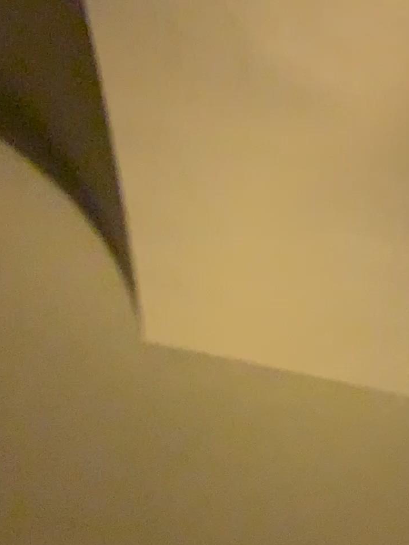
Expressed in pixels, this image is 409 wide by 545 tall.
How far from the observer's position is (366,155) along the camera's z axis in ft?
12.5

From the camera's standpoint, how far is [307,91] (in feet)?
11.8

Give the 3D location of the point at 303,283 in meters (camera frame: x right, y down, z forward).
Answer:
(0.39, 0.04, 3.62)

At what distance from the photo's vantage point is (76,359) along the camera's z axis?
2921 mm

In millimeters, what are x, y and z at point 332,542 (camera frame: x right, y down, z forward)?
(435, 917, 3056)

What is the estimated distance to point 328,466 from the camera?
3249 millimetres

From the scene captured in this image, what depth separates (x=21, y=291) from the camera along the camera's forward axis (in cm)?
296

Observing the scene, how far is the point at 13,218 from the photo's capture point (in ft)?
10.2

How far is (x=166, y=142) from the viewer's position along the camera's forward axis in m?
3.36

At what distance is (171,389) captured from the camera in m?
3.06

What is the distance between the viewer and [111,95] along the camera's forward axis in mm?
3242

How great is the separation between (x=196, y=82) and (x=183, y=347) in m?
0.97

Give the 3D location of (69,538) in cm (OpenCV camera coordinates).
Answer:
(-38, 74, 254)
